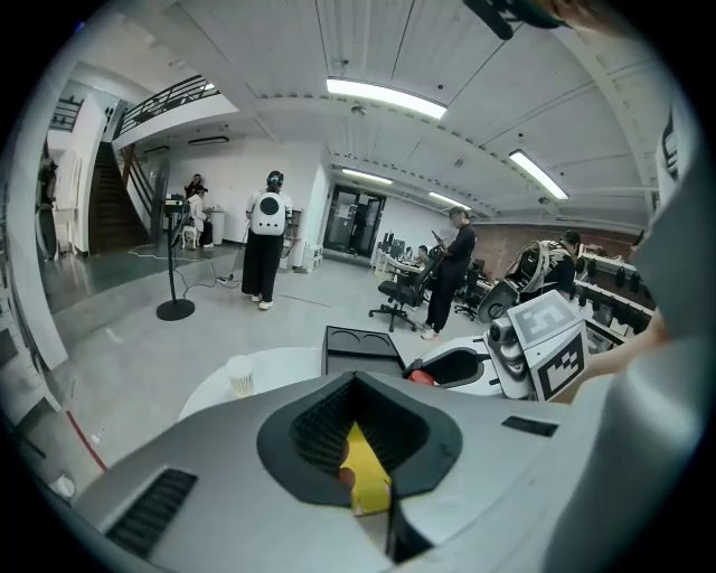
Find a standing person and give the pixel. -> (266,241)
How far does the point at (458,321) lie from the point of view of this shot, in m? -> 2.90
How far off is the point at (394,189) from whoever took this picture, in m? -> 4.36
